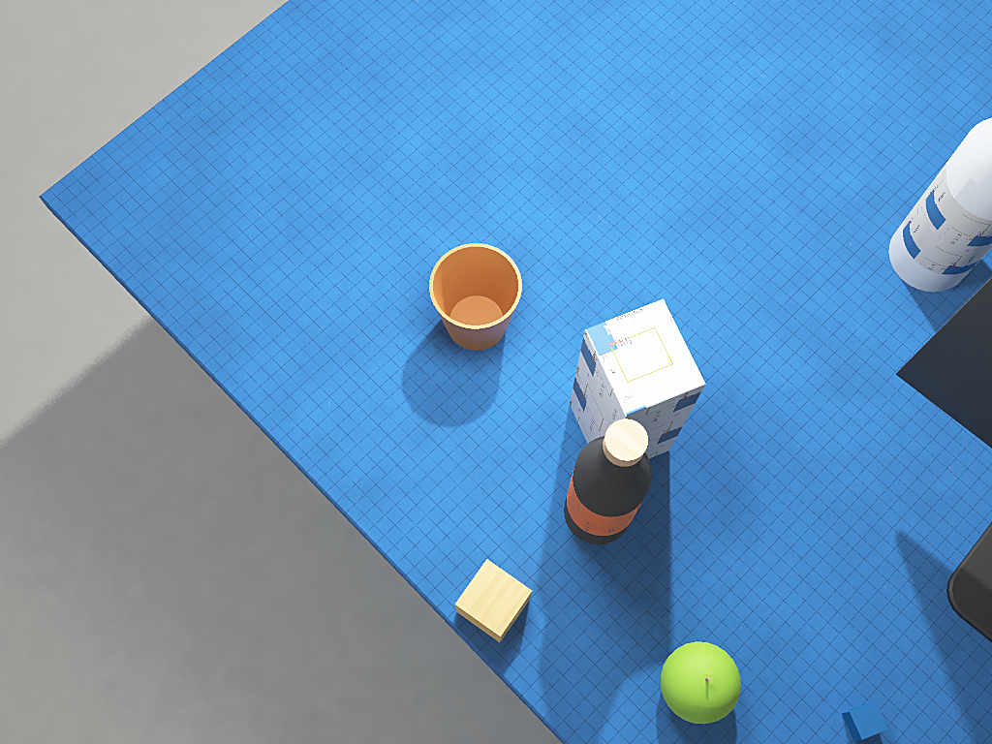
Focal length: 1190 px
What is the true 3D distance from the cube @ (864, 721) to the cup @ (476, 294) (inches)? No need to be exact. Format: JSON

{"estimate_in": 20}

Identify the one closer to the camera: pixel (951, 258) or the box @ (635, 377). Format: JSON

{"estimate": "box @ (635, 377)"}

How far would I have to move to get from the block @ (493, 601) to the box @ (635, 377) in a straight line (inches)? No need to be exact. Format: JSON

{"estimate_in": 9}

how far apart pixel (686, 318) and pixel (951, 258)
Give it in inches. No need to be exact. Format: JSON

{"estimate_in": 9}

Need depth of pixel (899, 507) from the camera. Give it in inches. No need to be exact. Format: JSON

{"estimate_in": 41}

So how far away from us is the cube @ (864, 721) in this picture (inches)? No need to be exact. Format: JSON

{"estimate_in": 38}

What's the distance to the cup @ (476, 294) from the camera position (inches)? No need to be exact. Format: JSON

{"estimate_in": 44}

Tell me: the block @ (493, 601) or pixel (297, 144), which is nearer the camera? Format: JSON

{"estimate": "block @ (493, 601)"}

